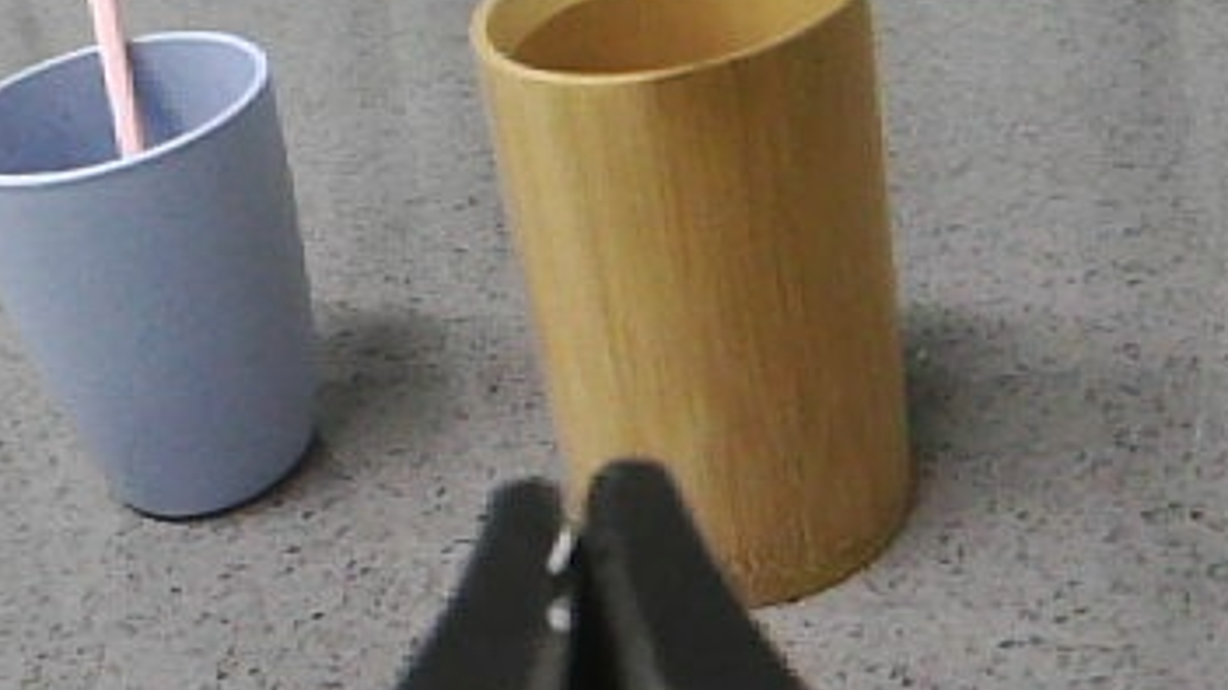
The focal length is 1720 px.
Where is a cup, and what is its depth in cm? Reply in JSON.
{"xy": [148, 274], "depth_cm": 38.5}
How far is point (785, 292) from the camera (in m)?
0.34
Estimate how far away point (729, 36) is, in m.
0.39
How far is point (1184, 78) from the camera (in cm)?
55.7
